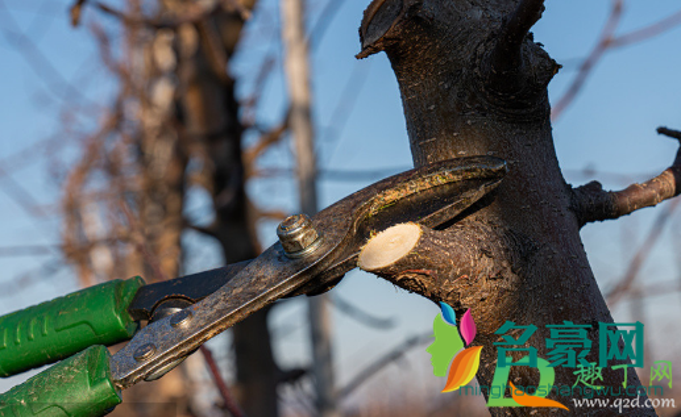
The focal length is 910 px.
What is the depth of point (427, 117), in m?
0.479
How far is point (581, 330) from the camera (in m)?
0.449
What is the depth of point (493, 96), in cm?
46.3
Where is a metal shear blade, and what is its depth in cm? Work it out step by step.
Location: (318, 265)
Endpoints: (112, 370), (491, 157)
Span in the image = √((491 − 112)² + (370 − 157)²) = 435 px
True span ≈ 22.1 cm
Distance from the camera = focal length × true span / span in the image = 910 × 22.1 / 435 = 46.2 cm
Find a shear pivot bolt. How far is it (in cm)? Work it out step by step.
Location: (298, 236)
Endpoints: (289, 216), (306, 254)
Span in the image = √((306 − 289)² + (254 − 216)²) = 42 px
True span ≈ 2.1 cm
Distance from the camera = focal length × true span / span in the image = 910 × 2.1 / 42 = 45.5 cm
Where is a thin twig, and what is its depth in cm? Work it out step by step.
Location: (382, 363)
Endpoints: (339, 395), (431, 332)
Span in the image = √((431 − 339)² + (395 − 332)²) = 112 px
True span ≈ 15.2 cm
Distance from the camera = focal length × true span / span in the image = 910 × 15.2 / 112 = 123.5 cm
